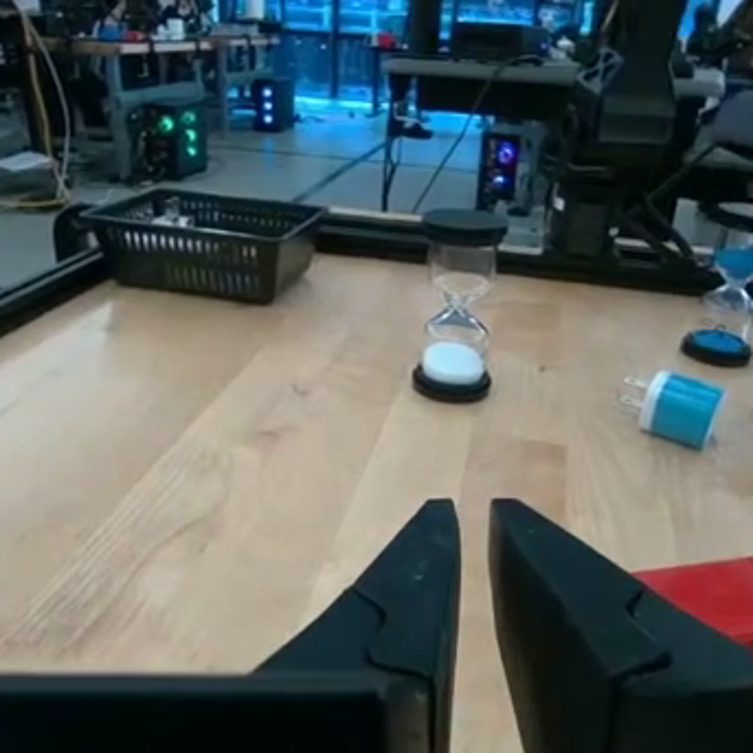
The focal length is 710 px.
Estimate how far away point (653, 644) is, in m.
0.063
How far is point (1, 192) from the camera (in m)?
3.729
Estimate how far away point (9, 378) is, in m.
0.394
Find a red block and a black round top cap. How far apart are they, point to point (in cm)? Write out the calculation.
Red block: at (729, 591), depth ≈ 25.1 cm
Black round top cap: at (455, 227), depth ≈ 36.4 cm
Difference in the image plane ≈ 17.9 cm
Depth difference = 36.4 − 25.1 = 11.3 cm
Distance = √(difference in the image plane² + depth difference²) = √(17.9² + 11.3²) = 21.2 cm
